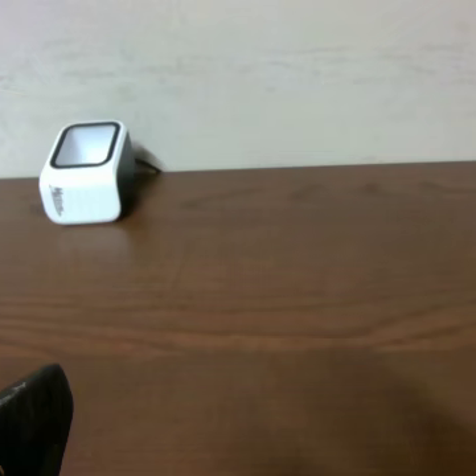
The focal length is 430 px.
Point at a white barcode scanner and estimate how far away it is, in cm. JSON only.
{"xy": [86, 184], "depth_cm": 47.0}
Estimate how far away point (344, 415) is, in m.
0.27
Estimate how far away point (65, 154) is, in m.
0.50
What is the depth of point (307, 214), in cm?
48.8
